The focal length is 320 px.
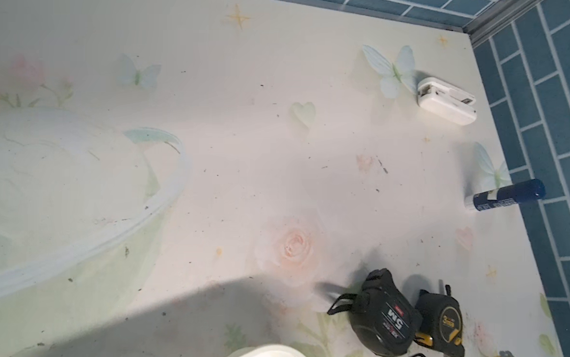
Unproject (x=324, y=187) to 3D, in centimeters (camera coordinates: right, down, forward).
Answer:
(4.7, 1.2, 39.7)

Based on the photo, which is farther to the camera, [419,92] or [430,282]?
[419,92]

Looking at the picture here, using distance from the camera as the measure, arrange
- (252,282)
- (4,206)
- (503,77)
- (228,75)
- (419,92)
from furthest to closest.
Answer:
(503,77) > (419,92) > (228,75) > (252,282) > (4,206)

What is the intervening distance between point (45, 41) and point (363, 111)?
370 mm

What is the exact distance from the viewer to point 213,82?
364 mm

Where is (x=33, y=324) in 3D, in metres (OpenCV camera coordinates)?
(-0.197, 0.107, 0.245)

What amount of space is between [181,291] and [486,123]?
571 mm

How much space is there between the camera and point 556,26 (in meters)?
0.529

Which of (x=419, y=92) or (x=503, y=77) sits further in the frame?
(x=503, y=77)

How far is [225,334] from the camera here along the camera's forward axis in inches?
12.07

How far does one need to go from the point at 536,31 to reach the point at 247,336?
0.628 m

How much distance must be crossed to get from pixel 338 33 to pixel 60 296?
0.441 meters

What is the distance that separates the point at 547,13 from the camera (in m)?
0.537

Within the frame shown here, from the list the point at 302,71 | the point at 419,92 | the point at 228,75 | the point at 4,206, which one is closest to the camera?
the point at 4,206

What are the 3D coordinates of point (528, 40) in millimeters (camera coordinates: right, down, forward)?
(407, -215, 561)

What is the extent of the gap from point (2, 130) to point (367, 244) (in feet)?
1.265

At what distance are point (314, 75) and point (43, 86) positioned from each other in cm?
29.8

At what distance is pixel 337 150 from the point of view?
41.9cm

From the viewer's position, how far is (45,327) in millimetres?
248

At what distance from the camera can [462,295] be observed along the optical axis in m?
0.459

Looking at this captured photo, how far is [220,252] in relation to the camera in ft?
1.058

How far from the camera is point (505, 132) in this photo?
0.605m

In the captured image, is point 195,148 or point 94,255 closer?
point 94,255
